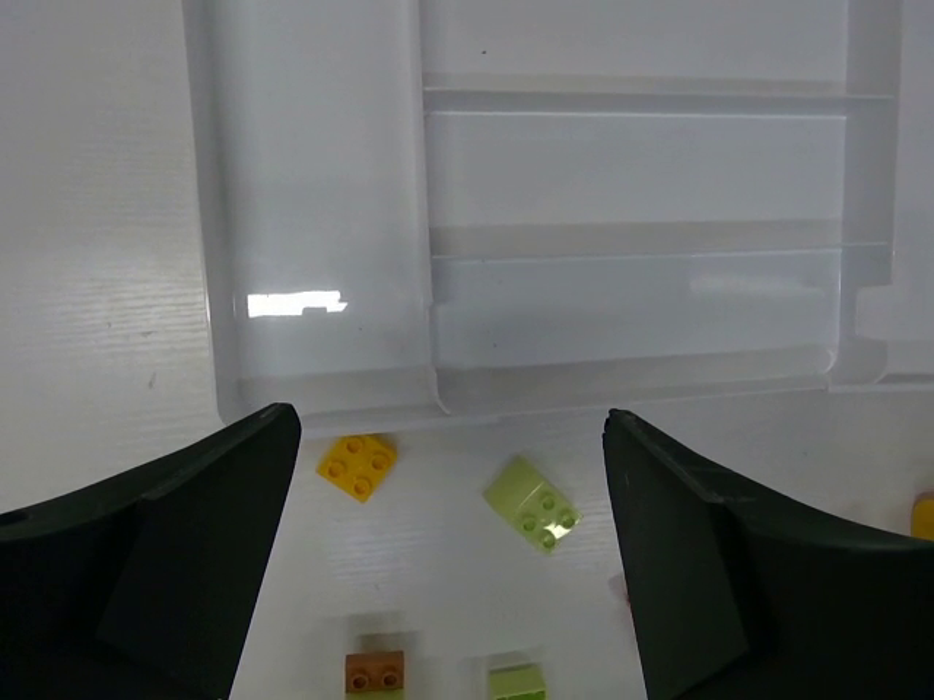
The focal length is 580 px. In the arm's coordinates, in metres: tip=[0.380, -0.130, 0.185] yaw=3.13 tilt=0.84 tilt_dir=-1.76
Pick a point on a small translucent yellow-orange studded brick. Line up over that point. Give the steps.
Small translucent yellow-orange studded brick: pixel (358, 463)
Spot straight below the gripper: (399, 366)
Offset right in the image ≈ -0.022 m
Offset up in the image ≈ -0.050 m
Image right, in the arm's axes = (cos(yaw), sin(yaw)) = (cos(3.13), sin(3.13)) = (-1.000, 0.012)
Image up, in the arm's axes = (-sin(yaw), cos(yaw)) = (-0.012, -1.000)
Move = offset right × image right + offset up × image up = -0.022 × (-1.000, 0.012) + (-0.050) × (-0.012, -1.000) = (0.023, 0.050) m
Goal = tip + move = (0.380, -0.130) + (0.023, 0.050) = (0.403, -0.080) m
Length of the move = √(0.023² + 0.050²) = 0.055 m
Lined up before moving (within 0.02 m)? 0.055 ≥ 0.02, so no
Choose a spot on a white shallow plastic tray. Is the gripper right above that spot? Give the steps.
White shallow plastic tray: pixel (482, 210)
Spot straight below the gripper: (399, 366)
Offset right in the image ≈ 0.045 m
Offset up in the image ≈ 0.085 m
Image right, in the arm's axes = (cos(yaw), sin(yaw)) = (cos(3.13), sin(3.13)) = (-1.000, 0.012)
Image up, in the arm's axes = (-sin(yaw), cos(yaw)) = (-0.012, -1.000)
Move = offset right × image right + offset up × image up = 0.045 × (-1.000, 0.012) + 0.085 × (-0.012, -1.000) = (-0.046, -0.084) m
Goal = tip + move = (0.380, -0.130) + (-0.046, -0.084) = (0.334, -0.214) m
Length of the move = √((-0.046)² + (-0.084)²) = 0.096 m
Lined up (within 0.02 m)? 0.096 ≥ 0.02, so no
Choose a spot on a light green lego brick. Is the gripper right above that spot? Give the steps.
Light green lego brick: pixel (523, 496)
Spot straight below the gripper: (399, 366)
Offset right in the image ≈ 0.068 m
Offset up in the image ≈ -0.073 m
Image right, in the arm's axes = (cos(yaw), sin(yaw)) = (cos(3.13), sin(3.13)) = (-1.000, 0.012)
Image up, in the arm's axes = (-sin(yaw), cos(yaw)) = (-0.012, -1.000)
Move = offset right × image right + offset up × image up = 0.068 × (-1.000, 0.012) + (-0.073) × (-0.012, -1.000) = (-0.067, 0.074) m
Goal = tip + move = (0.380, -0.130) + (-0.067, 0.074) = (0.313, -0.056) m
Length of the move = √((-0.067)² + 0.074²) = 0.100 m
Lined up (within 0.02 m)? 0.100 ≥ 0.02, so no
